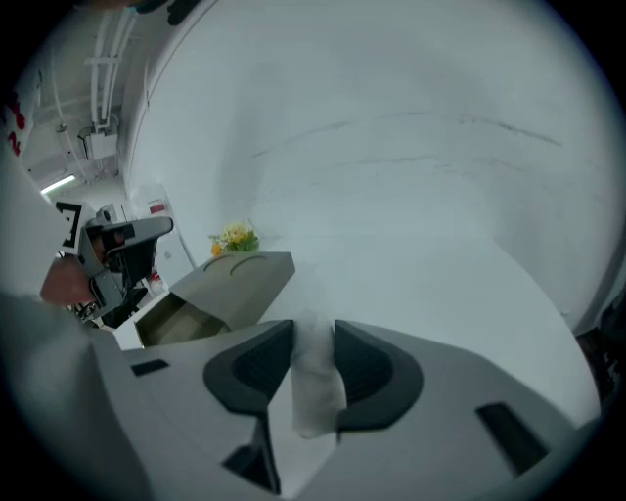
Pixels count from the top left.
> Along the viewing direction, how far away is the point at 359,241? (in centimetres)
41.9 cm.
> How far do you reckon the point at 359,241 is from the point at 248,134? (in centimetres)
51.4 cm.
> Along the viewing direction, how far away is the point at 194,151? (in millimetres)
540 mm.
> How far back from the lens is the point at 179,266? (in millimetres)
979 mm.
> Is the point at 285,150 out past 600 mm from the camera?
No.
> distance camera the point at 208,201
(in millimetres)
647 mm.
